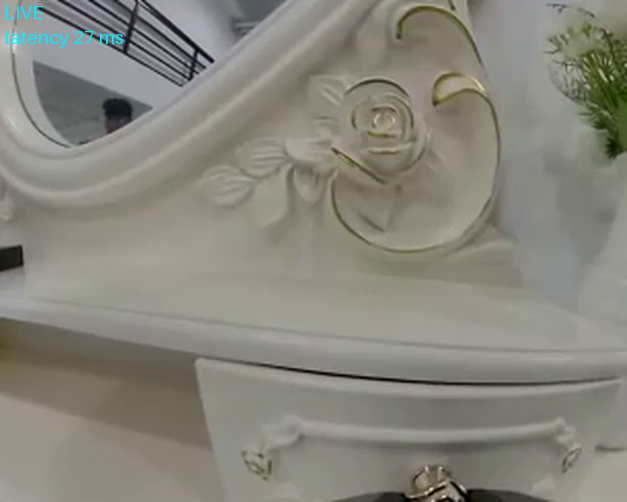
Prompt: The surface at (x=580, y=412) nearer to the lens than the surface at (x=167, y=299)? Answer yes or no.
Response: Yes.

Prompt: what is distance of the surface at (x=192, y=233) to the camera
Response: Around 0.255 m.

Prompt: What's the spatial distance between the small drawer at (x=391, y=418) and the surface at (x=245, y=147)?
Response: Around 0.211 m.

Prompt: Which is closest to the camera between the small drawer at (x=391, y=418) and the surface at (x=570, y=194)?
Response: The small drawer at (x=391, y=418).

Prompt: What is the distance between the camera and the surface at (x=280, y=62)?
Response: Around 0.218 m.

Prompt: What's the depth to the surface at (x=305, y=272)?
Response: Around 0.235 m.

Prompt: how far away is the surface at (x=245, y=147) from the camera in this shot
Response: Around 0.241 m.

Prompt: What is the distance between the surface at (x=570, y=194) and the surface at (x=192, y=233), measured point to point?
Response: Around 0.310 m.

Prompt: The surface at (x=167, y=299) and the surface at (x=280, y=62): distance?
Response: Around 0.170 m.

